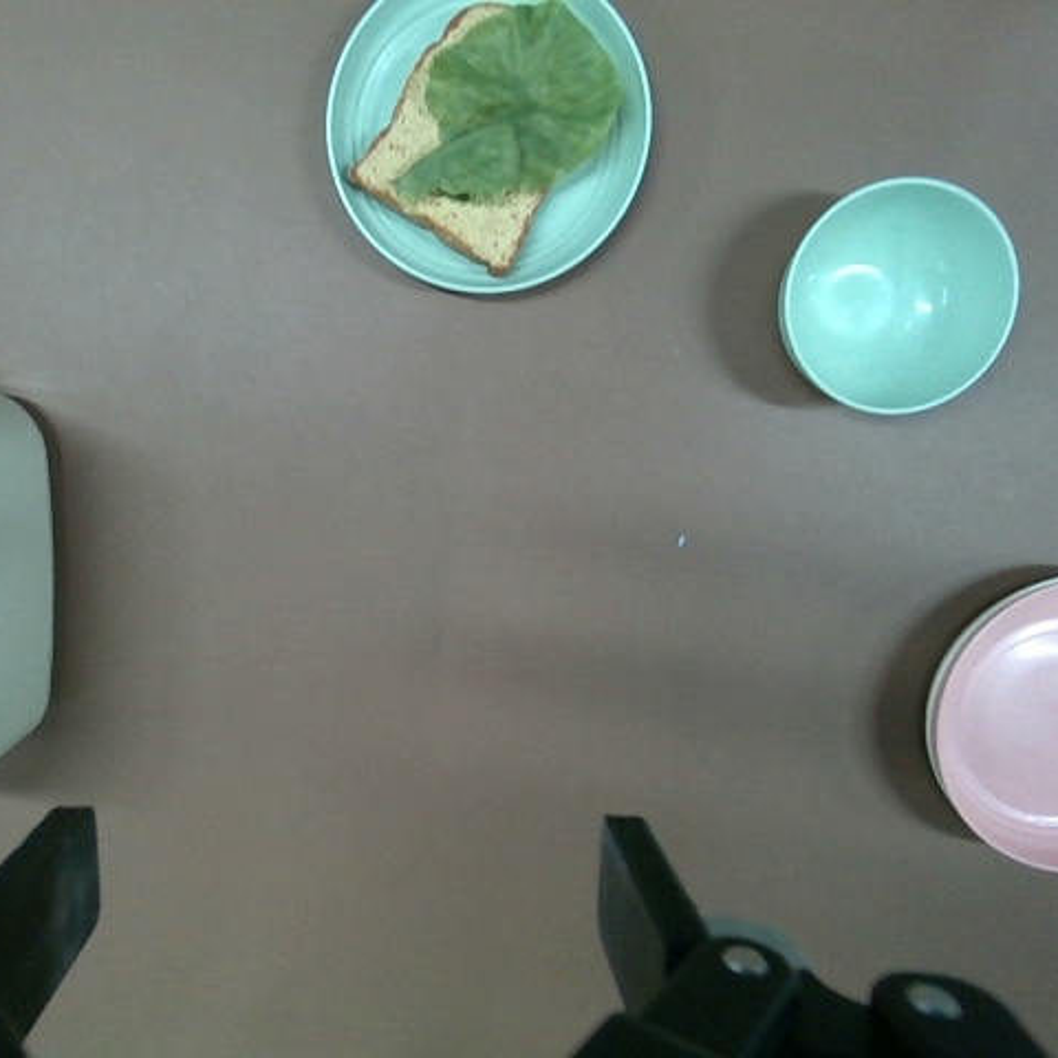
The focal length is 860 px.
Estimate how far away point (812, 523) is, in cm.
56.9
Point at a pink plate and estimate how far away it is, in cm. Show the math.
Position in the image: (1032, 724)
Opposite edges: (1013, 594), (1013, 858)
Size in pixels = 858 − 594 = 264 px
Physical size ≈ 17.9 cm
Depth = focal length × physical size ÷ size in pixels = 860 × 17.9 ÷ 264 = 58.3 cm
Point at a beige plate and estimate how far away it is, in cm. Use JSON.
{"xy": [935, 710], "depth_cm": 55.7}
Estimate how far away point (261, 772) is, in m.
0.616
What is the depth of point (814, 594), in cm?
57.7
